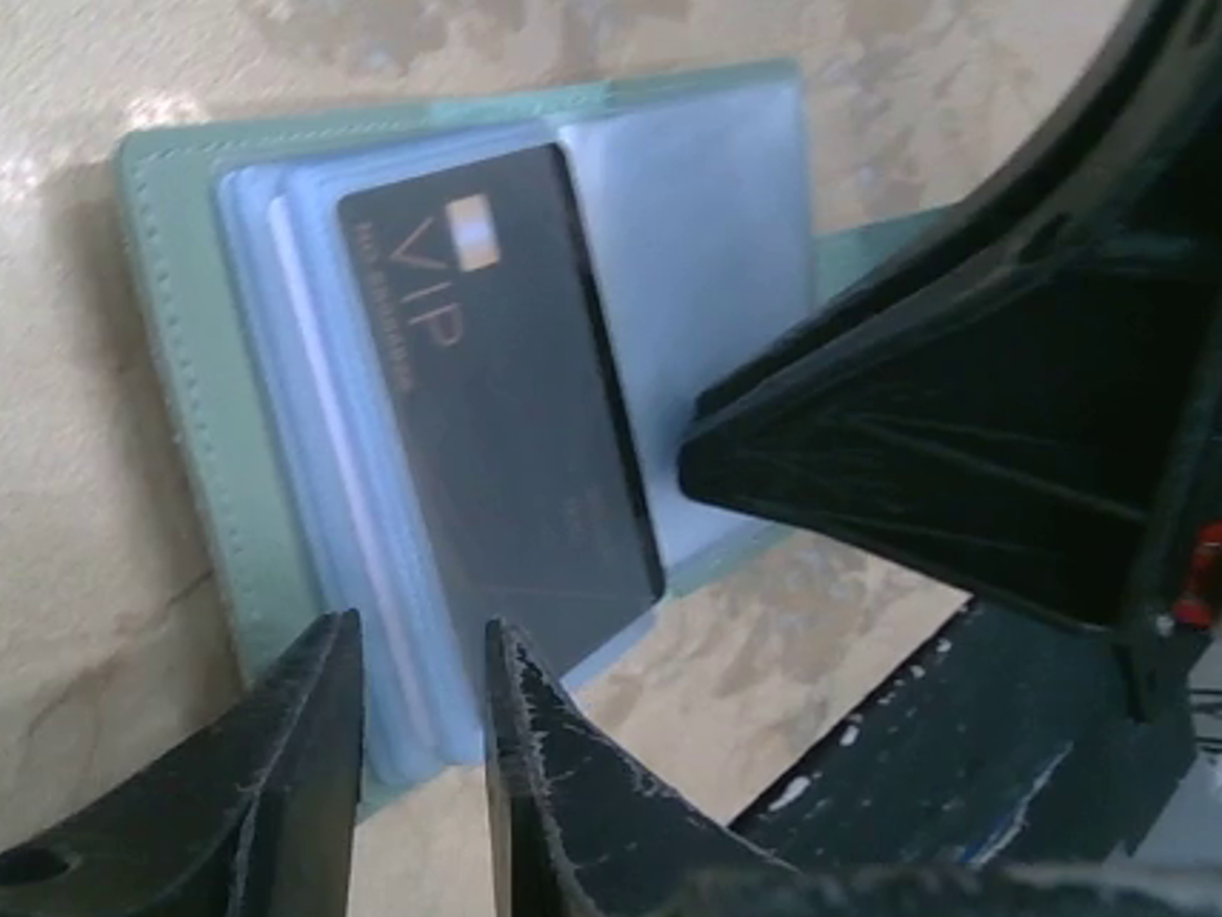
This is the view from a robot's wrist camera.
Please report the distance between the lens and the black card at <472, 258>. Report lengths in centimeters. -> 17.4cm
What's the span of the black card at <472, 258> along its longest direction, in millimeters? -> 84mm
